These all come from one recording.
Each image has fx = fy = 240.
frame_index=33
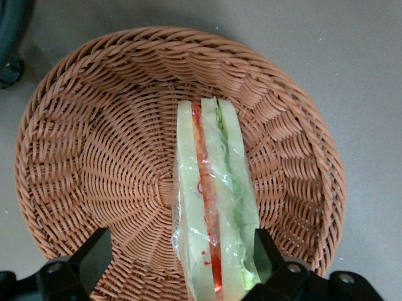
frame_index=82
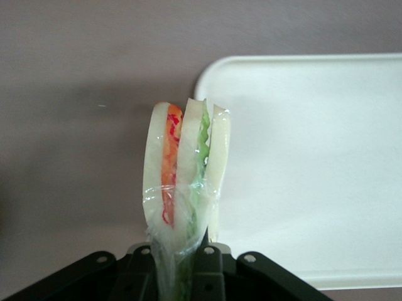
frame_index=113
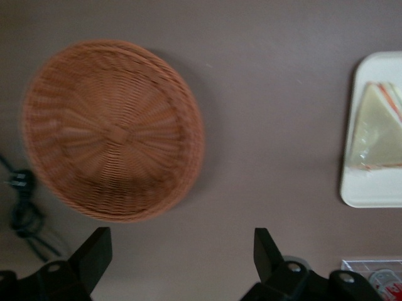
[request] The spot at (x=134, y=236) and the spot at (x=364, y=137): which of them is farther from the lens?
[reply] spot at (x=134, y=236)
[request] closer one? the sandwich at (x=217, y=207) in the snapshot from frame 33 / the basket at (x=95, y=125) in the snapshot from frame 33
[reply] sandwich
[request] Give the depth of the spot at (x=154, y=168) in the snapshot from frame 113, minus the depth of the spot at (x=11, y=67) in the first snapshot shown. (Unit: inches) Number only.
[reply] 8.0
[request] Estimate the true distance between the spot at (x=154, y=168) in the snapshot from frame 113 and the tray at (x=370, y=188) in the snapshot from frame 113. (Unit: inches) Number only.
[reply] 15.6
